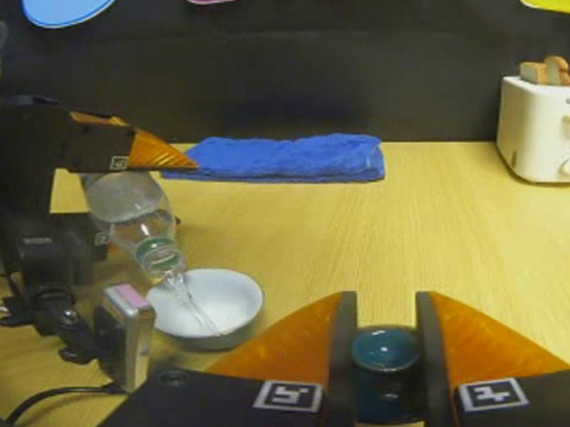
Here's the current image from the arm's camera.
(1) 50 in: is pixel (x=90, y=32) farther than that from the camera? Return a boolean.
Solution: false
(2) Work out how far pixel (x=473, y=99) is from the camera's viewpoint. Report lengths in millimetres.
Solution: 594 mm
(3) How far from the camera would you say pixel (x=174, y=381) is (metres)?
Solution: 0.082 m
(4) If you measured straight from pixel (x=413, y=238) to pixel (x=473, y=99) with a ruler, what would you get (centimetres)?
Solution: 38.3 cm
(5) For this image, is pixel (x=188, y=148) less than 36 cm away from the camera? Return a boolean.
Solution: false
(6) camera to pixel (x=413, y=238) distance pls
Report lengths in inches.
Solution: 15.3 in
